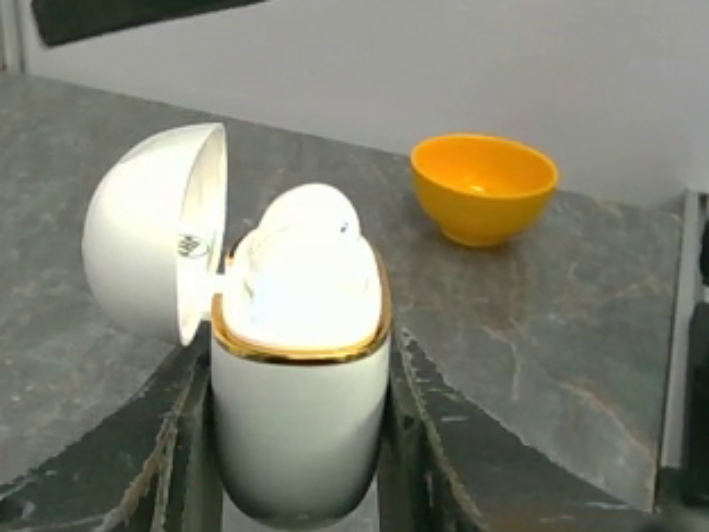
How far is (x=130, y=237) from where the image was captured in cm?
12.4

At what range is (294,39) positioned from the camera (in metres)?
0.85

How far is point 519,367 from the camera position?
56.6 cm

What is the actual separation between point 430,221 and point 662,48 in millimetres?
250

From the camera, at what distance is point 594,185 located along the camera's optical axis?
82.6 cm

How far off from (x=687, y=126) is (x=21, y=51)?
69.4 cm

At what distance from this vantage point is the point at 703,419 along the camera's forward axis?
519 millimetres

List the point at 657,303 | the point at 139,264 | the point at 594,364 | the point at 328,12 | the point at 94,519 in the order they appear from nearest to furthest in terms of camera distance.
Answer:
1. the point at 94,519
2. the point at 139,264
3. the point at 594,364
4. the point at 657,303
5. the point at 328,12

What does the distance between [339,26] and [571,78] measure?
217 mm

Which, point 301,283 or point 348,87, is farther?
point 348,87

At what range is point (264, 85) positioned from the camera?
87.8 centimetres

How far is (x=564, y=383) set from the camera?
0.55m

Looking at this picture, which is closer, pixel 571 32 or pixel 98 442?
pixel 98 442

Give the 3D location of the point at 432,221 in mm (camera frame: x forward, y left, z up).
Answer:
(721, -62, 36)

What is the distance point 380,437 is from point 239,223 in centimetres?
58.0

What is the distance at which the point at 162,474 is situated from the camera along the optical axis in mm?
87

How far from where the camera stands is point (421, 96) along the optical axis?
0.84 meters

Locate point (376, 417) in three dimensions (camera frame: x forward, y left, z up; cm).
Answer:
(11.2, -0.3, -1.9)

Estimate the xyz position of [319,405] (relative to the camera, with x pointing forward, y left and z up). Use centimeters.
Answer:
(10.5, 0.4, -1.6)

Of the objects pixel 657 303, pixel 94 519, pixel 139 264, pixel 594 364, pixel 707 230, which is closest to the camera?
pixel 94 519

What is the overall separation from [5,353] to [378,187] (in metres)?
0.35

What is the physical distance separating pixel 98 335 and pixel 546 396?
276 mm

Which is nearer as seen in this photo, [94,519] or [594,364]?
[94,519]
